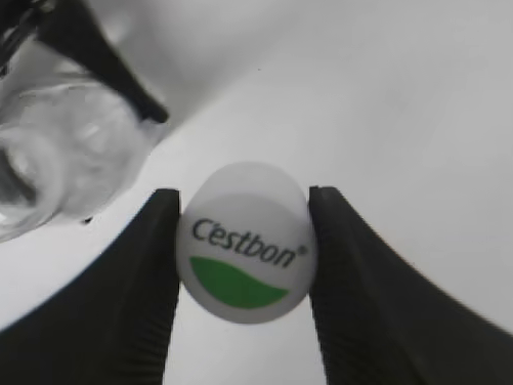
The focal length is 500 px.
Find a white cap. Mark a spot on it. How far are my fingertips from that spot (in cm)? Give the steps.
Where the fingertips would meet: at (246, 225), depth ≈ 12.1 cm
White cap: at (247, 243), depth ≈ 10.5 cm
Forward = object depth − fingertip depth = 10.5 − 12.1 = -1.6 cm
Right of the fingertips ≈ 0.0 cm
Down from the fingertips ≈ 0.0 cm
Total distance = √(forward² + right² + down²) = √((-1.6)² + 0.0² + 0.0²) = 1.6 cm
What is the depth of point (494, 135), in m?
0.327
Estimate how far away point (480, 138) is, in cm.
32.6
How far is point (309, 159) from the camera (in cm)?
32.2
